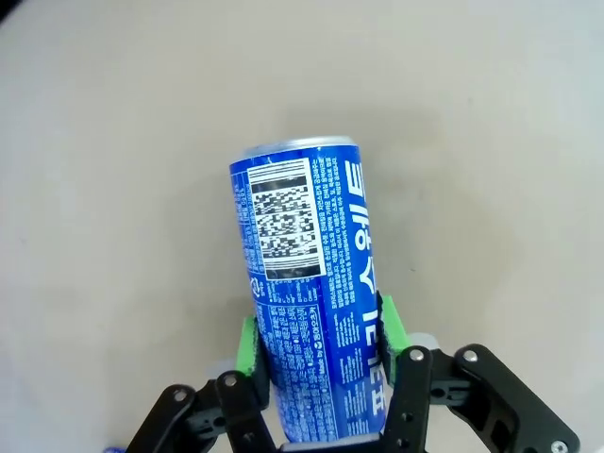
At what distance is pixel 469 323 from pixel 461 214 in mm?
64

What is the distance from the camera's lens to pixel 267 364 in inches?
5.08

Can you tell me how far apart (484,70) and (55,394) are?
37.2cm

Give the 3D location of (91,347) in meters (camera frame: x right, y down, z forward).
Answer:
(-0.145, 0.070, 0.189)

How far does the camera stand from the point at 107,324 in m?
0.18

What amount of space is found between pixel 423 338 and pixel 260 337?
6.4 centimetres

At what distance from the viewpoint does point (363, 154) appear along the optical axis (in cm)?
16.7

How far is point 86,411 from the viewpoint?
0.650 ft

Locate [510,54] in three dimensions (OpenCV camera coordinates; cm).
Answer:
(11.9, -11.1, 15.5)

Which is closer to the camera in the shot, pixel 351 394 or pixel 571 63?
pixel 351 394

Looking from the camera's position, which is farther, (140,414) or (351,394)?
(140,414)

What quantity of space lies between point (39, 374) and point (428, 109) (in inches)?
12.90

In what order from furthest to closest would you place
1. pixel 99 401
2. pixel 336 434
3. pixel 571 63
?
pixel 99 401
pixel 571 63
pixel 336 434

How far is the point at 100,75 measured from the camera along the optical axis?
161mm

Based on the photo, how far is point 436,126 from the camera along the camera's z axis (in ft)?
0.54

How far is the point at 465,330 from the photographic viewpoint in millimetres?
182

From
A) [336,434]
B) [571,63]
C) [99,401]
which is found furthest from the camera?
[99,401]

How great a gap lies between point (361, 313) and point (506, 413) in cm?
6.2

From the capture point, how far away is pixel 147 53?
159 millimetres

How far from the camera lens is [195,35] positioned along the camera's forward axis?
158 mm

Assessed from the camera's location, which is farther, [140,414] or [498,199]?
[140,414]

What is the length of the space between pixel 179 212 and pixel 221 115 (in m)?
0.06

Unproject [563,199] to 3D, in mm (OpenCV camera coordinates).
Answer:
(158, -26, 168)
